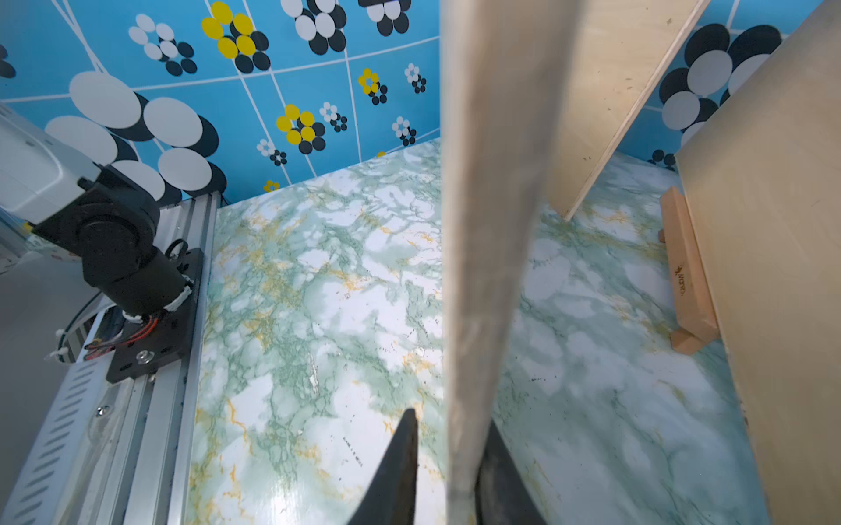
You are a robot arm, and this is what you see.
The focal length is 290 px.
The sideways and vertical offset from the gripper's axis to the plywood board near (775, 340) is 7.8 inches to the right and 1.2 inches down.
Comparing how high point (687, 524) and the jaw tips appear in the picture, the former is lower.
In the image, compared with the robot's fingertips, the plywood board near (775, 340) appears higher.
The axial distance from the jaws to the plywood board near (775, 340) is 2.9 inches.
